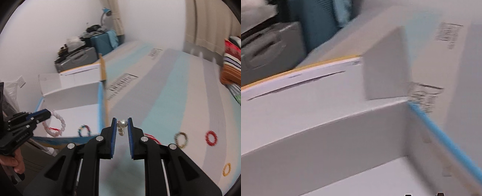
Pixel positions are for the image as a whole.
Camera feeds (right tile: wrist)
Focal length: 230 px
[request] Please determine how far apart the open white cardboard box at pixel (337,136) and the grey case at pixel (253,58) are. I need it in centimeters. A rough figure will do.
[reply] About 56 cm.
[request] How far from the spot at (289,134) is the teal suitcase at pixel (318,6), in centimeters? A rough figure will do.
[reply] About 82 cm.
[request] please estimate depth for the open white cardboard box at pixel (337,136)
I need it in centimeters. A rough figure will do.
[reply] About 33 cm.
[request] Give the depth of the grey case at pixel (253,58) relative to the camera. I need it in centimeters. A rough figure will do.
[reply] About 71 cm.
